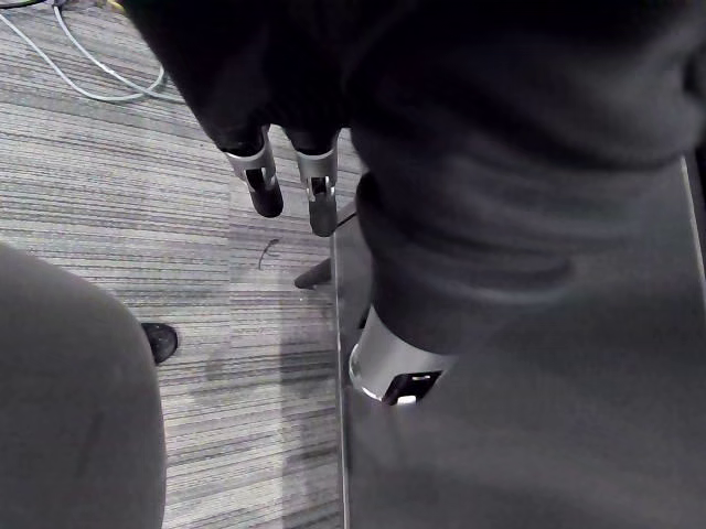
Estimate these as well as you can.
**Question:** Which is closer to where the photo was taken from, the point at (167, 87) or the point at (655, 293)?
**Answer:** It's the point at (655, 293).

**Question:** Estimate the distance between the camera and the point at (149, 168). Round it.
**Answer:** Its depth is about 22in.

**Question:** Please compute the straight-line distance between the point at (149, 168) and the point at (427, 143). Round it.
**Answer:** I'd say 26in.

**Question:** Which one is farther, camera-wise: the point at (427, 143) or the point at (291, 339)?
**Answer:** I'd go with the point at (291, 339).

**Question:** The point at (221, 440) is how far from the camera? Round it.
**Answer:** It's 22in away.

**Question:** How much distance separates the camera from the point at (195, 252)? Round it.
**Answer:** Around 23in.

